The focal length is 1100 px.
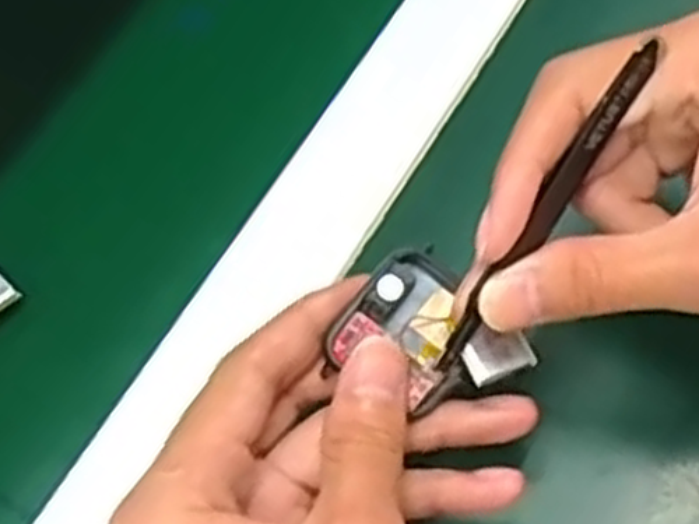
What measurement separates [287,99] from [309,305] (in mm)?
141

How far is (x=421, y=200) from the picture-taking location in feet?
1.28

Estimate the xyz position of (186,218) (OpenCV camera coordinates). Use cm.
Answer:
(-5.9, -1.6, 41.7)

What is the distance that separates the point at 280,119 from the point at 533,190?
171 millimetres

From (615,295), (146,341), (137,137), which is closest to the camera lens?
(615,295)

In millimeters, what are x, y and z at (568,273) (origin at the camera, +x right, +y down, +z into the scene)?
(57, 3, 284)

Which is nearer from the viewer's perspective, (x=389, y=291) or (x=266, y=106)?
(x=389, y=291)

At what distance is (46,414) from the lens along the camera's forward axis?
38.3 cm

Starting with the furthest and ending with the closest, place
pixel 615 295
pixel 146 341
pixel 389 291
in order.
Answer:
1. pixel 146 341
2. pixel 389 291
3. pixel 615 295

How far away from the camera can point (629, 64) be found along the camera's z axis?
0.27 m

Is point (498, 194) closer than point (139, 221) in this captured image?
Yes

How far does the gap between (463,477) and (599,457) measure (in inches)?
2.22

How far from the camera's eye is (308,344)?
31.0cm

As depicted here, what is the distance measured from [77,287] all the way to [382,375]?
152 mm

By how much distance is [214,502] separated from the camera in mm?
278

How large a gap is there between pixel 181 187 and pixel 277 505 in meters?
0.16

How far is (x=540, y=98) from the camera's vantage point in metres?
0.28

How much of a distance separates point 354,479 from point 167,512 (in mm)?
46

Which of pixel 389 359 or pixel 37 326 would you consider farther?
pixel 37 326

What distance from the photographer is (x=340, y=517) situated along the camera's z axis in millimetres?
267

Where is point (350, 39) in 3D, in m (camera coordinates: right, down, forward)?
(0.001, -0.088, 0.437)

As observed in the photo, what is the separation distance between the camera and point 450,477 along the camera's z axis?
0.993ft

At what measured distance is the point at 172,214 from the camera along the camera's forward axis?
41.9cm
